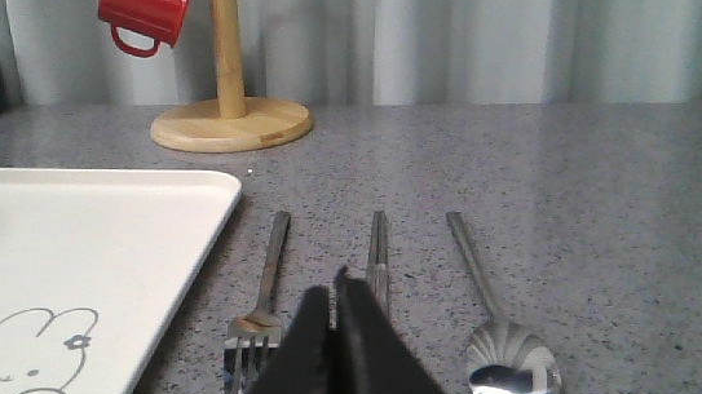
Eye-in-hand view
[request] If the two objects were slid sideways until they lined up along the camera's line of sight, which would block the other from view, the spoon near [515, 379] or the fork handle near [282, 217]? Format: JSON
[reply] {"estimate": "the spoon"}
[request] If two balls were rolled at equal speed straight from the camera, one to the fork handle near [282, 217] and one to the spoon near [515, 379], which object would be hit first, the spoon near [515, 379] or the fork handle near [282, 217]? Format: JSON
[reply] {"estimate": "the spoon"}
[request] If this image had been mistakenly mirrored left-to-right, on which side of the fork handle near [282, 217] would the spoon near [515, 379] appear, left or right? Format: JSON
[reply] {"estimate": "left"}
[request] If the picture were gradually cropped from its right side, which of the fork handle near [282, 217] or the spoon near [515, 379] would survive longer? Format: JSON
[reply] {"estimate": "the fork handle"}
